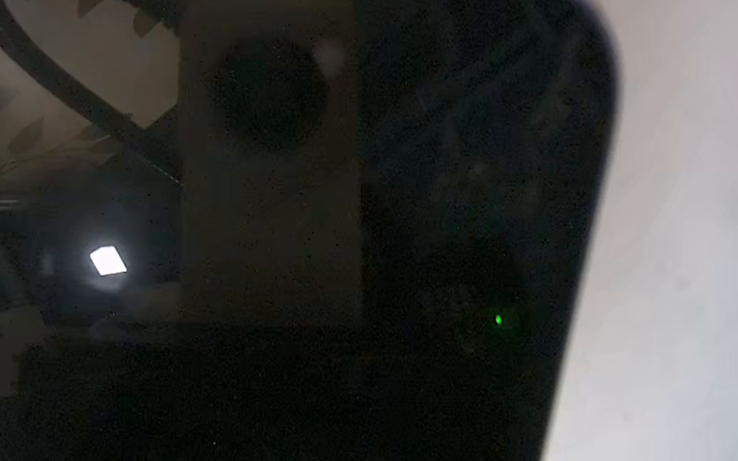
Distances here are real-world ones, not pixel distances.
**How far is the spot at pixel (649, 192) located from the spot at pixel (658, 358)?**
0.048 m.

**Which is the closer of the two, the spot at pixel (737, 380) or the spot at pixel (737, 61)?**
The spot at pixel (737, 61).

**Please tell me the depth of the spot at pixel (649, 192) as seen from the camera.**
0.150 m.

